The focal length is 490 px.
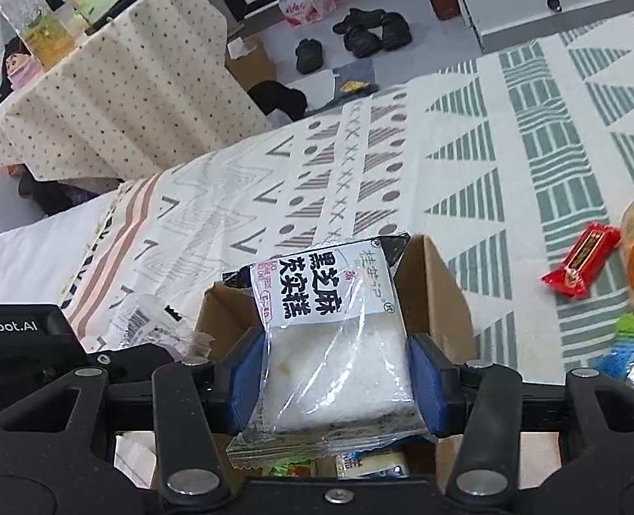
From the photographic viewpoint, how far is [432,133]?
1.609ft

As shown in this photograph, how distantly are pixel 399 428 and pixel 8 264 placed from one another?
0.985 m

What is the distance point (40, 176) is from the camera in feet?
2.702

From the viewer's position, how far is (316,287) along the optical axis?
0.467ft

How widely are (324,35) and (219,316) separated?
2067 millimetres

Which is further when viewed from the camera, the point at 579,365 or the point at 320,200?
the point at 320,200

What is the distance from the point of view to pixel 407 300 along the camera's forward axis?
299 millimetres

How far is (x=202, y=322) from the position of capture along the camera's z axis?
0.301 meters

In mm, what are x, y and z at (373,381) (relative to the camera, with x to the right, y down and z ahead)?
(15, 33, 125)

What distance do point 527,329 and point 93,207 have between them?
75.1 cm

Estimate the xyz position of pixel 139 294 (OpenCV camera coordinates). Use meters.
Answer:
(-0.209, 0.045, 0.552)

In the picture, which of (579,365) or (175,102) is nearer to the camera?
(579,365)

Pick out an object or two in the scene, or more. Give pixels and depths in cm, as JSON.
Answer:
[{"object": "bed", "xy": [555, 131], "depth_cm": 39.5}, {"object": "white rice-cake packet", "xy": [333, 348], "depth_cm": 13.2}, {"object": "cardboard box", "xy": [434, 289], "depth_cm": 23.3}]

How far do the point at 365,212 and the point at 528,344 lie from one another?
0.716 feet

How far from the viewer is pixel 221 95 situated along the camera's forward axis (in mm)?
911

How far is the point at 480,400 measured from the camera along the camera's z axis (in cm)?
8.2

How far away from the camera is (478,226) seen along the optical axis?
0.374 meters

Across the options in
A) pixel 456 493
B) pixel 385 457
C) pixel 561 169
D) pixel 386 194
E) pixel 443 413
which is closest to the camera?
pixel 456 493
